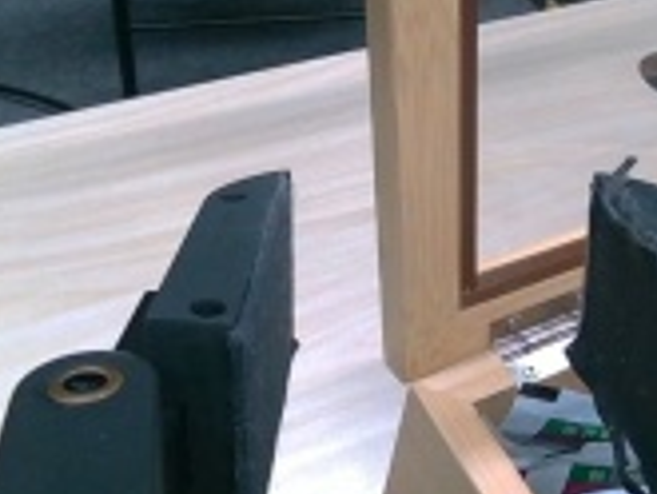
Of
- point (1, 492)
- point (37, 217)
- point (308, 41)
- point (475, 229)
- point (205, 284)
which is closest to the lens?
point (1, 492)

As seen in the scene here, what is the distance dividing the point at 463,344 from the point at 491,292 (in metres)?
0.016

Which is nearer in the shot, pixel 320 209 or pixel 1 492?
pixel 1 492

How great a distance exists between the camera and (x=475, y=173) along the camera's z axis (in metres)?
0.213

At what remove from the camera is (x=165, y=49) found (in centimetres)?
152.5

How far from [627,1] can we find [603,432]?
11.1 centimetres

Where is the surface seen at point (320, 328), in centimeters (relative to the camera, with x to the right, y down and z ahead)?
(-0.3, 3.1, 33.6)

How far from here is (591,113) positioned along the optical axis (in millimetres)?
230

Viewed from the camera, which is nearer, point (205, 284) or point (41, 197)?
point (205, 284)

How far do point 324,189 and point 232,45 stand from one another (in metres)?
1.219

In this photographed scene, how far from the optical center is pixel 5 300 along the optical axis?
0.335 meters

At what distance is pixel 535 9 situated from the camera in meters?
0.205

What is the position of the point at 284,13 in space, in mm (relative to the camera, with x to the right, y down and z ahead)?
(-82, -445, 1628)

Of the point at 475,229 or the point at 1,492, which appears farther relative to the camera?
the point at 475,229

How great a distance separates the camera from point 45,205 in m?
0.371

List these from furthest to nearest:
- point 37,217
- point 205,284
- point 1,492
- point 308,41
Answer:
point 308,41, point 37,217, point 205,284, point 1,492

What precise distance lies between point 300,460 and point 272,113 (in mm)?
189

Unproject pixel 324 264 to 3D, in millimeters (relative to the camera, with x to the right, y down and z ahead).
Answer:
(-1, 7, 358)

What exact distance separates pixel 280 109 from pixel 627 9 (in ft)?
0.756

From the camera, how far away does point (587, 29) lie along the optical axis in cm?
21.6

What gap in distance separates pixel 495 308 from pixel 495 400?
0.024m

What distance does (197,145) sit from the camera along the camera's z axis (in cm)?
40.5

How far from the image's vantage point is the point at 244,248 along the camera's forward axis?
0.089m
